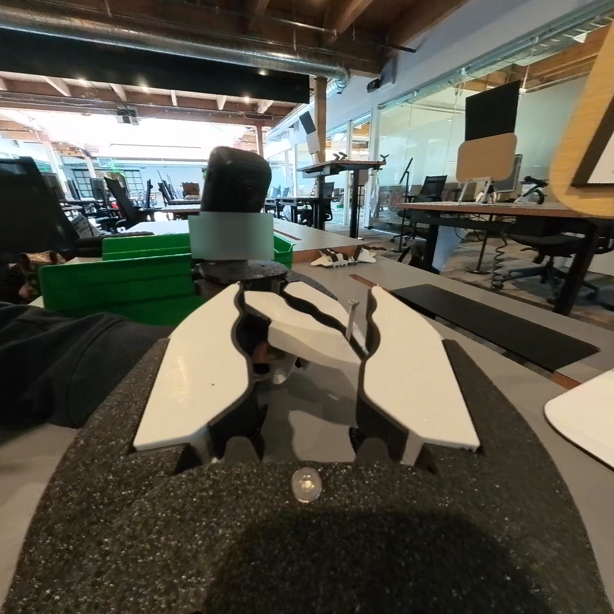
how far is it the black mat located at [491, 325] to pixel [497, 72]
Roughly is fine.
Close to 500 cm.
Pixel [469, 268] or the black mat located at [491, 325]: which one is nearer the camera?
The black mat located at [491, 325] is closer to the camera.
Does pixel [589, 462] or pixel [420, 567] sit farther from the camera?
Pixel [589, 462] is further.
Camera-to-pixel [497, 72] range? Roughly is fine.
The depth is 345 cm.
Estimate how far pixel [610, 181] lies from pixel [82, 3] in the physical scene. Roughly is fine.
Close to 549 cm.
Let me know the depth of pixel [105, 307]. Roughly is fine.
Maybe 30 cm.
